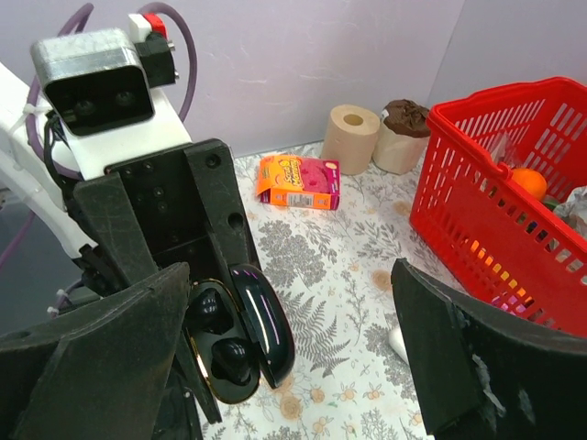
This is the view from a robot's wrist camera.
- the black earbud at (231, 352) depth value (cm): 14
